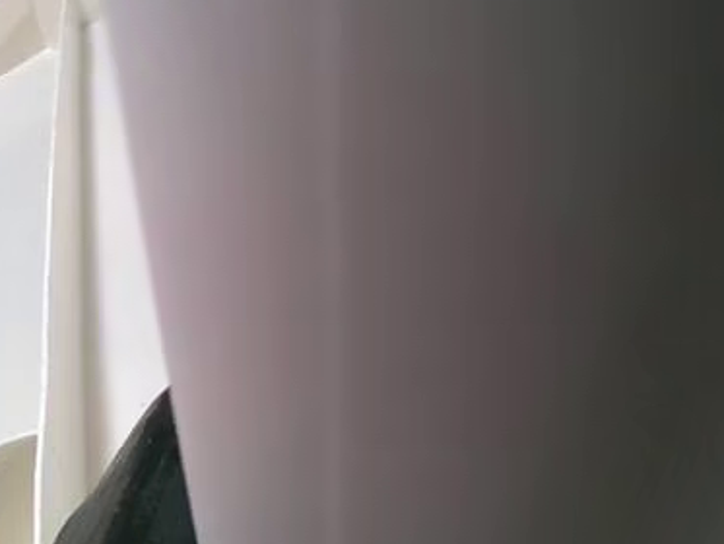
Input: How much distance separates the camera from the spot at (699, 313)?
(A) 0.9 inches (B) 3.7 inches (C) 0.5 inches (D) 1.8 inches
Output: (D) 1.8 inches
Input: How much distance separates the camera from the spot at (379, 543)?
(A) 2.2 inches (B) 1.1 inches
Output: (A) 2.2 inches
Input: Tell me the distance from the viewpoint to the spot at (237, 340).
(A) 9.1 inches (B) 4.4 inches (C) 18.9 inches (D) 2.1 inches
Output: (D) 2.1 inches
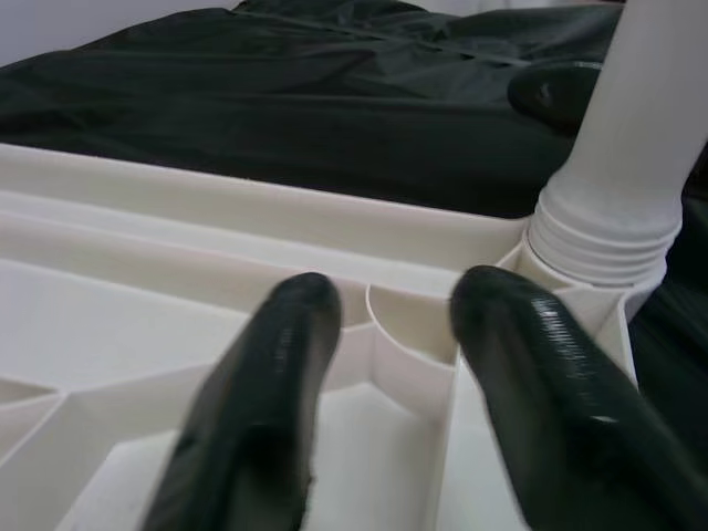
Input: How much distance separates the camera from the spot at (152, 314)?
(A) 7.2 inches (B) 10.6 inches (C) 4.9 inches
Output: (A) 7.2 inches
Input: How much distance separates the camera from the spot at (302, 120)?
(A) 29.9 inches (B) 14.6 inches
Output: (B) 14.6 inches
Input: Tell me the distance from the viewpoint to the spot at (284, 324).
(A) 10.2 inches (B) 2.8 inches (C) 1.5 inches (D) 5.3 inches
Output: (B) 2.8 inches
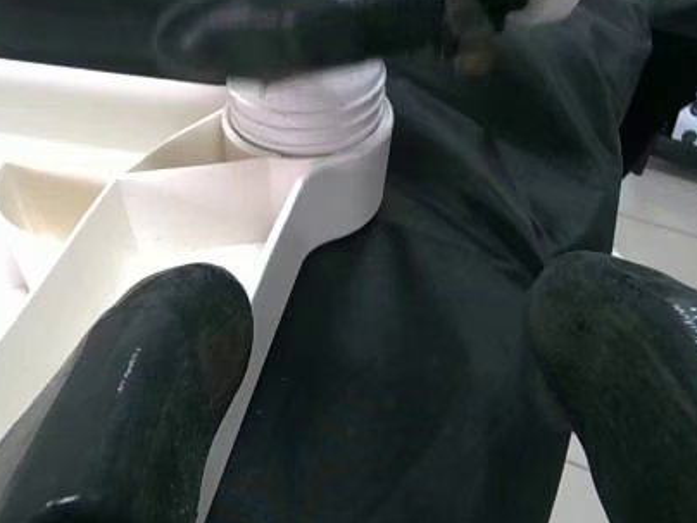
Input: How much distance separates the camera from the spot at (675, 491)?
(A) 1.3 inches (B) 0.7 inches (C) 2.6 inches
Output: (C) 2.6 inches
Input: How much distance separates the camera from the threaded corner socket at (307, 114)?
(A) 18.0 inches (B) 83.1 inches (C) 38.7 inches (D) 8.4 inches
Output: (D) 8.4 inches
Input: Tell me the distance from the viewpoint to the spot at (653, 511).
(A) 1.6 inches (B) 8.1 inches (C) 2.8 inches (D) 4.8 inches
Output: (C) 2.8 inches
